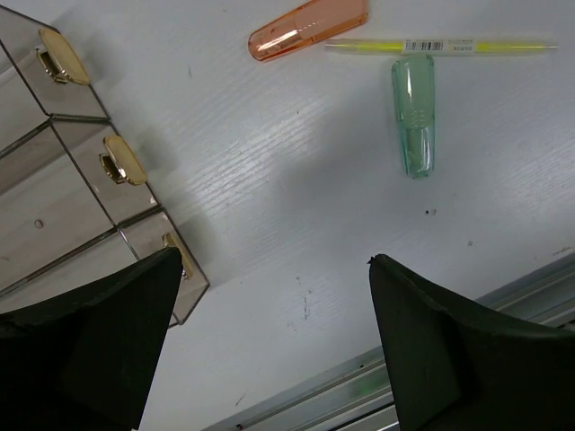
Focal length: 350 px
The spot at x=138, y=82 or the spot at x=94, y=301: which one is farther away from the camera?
The spot at x=138, y=82
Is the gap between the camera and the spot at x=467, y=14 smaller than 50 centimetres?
Yes
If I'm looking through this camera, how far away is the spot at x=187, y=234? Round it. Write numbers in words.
Thirty centimetres
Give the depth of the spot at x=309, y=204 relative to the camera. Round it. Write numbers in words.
Twenty-eight centimetres
